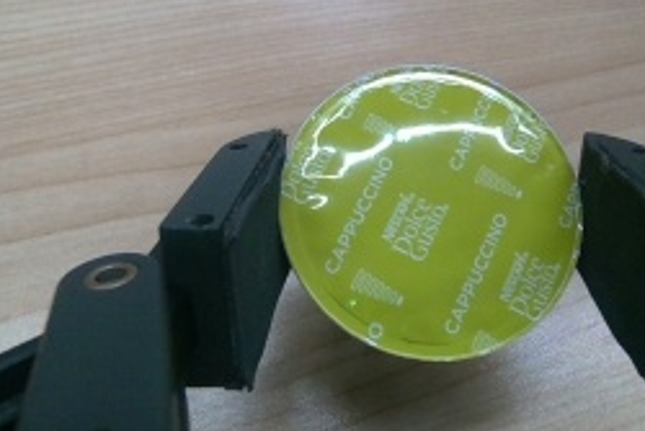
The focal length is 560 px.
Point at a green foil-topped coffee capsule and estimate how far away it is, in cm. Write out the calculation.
Pixel: (429, 202)
Opposite edges: (282, 214), (579, 214)
Apparent size = 579 − 282 = 297 px
Real size ≈ 4.7 cm
Depth = focal length × real size ÷ apparent size = 560 × 4.7 ÷ 297 = 8.9 cm
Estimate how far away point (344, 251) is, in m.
0.084
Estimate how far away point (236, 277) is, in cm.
7.3
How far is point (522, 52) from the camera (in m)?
0.177
